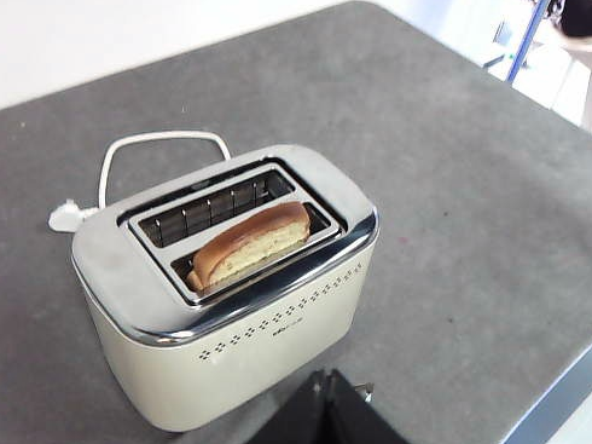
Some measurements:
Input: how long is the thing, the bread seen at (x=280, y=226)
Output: 3.9 inches
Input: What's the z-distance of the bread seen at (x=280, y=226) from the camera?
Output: 16.4 inches
